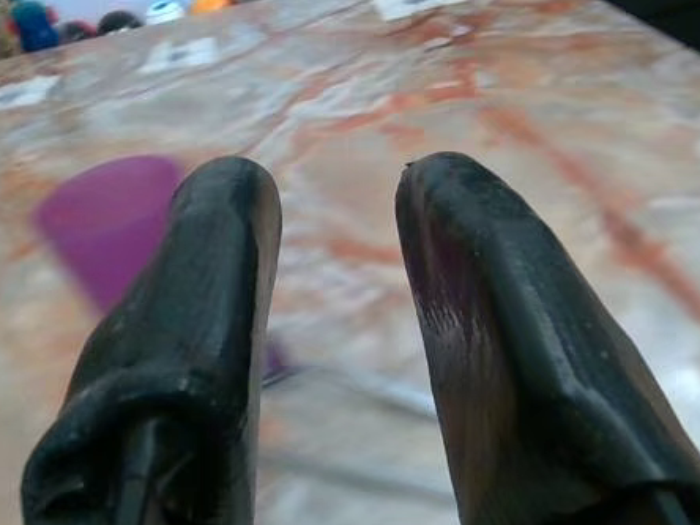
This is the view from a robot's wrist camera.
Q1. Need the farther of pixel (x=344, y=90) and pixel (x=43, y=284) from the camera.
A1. pixel (x=344, y=90)

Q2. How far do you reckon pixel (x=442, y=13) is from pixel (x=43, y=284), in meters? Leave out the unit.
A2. 0.525

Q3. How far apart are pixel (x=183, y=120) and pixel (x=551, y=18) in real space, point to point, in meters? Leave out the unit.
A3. 0.373

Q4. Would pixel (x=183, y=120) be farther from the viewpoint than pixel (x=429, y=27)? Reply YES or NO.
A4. NO

